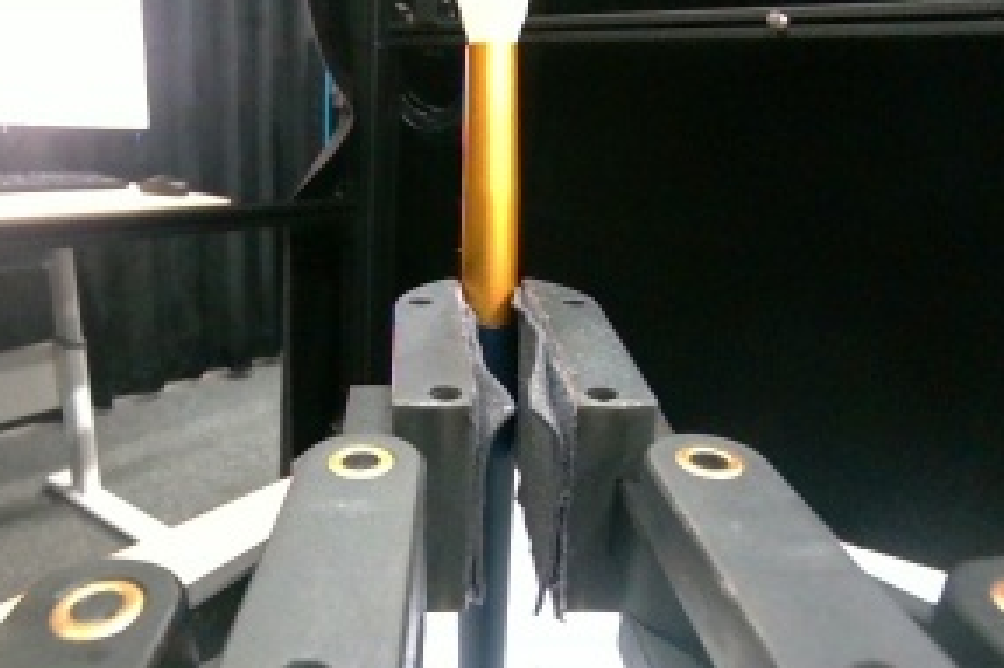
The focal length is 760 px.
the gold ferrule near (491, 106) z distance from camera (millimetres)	107
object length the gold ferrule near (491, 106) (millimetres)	40
